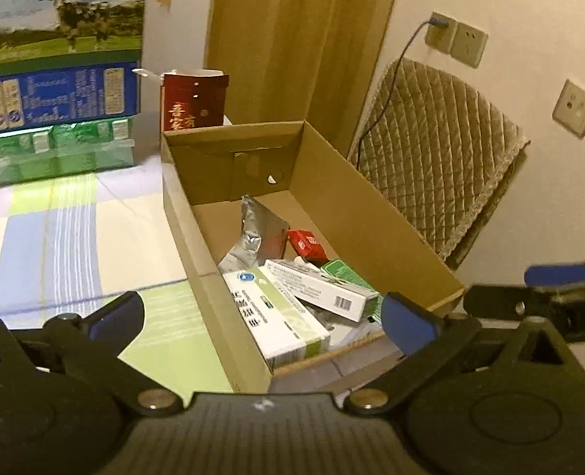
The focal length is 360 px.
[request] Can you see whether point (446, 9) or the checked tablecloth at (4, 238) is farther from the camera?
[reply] point (446, 9)
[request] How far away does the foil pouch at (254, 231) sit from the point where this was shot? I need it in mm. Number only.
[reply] 426
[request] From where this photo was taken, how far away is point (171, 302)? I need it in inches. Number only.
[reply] 15.8
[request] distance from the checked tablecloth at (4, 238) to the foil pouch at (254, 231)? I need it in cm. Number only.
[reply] 35.6
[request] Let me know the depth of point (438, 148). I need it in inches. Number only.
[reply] 30.4
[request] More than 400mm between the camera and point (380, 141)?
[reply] Yes
